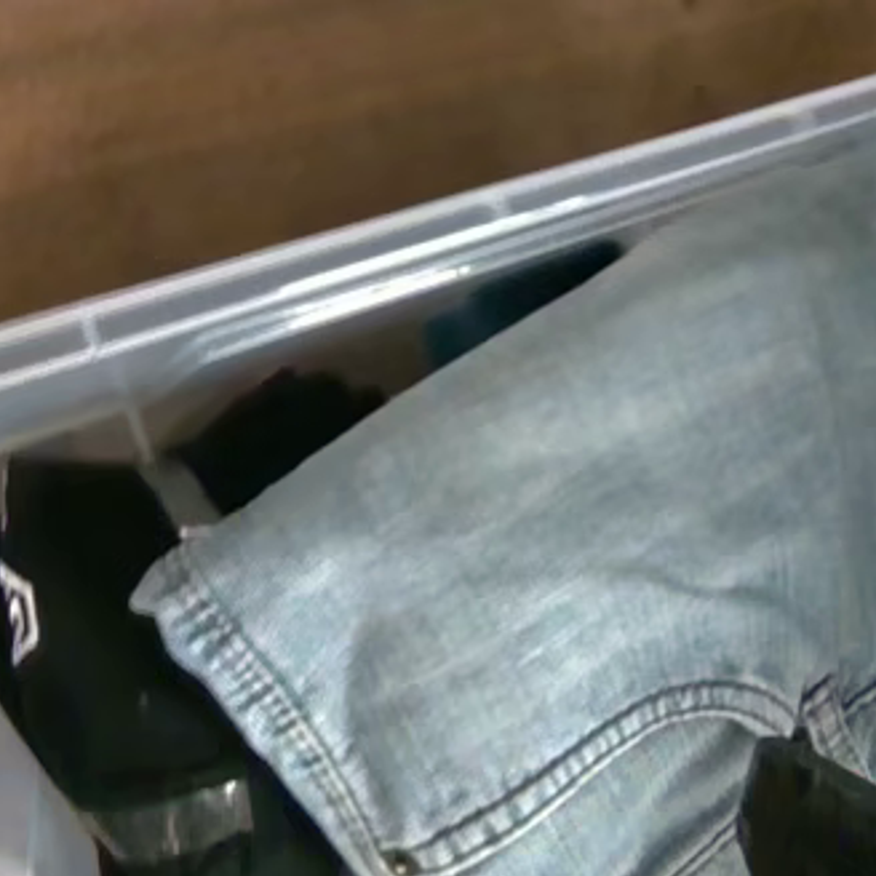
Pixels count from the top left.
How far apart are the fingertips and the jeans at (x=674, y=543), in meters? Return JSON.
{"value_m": 0.145}

